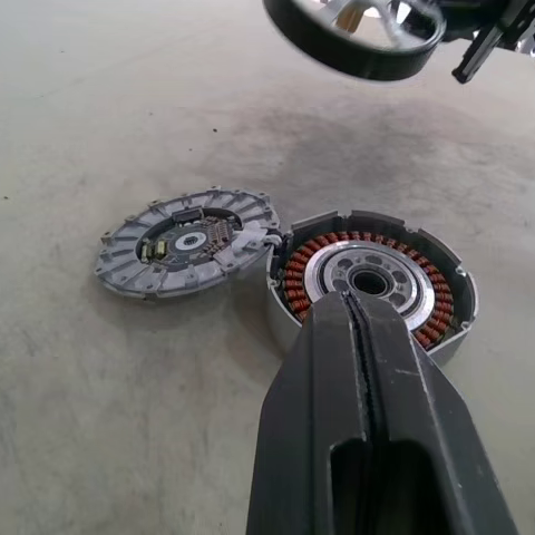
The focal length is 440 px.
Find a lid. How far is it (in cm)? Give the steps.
Location: (174, 250)
Edge pixels: (96, 265), (278, 222)
Apparent size = √((278 − 96)² + (265 − 222)²) = 187 px
Real size ≈ 8.5 cm
Depth = focal length × real size / apparent size = 440 × 8.5 / 187 = 20.0 cm
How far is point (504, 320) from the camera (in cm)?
21.4
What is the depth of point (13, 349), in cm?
17.4
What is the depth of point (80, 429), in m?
0.153
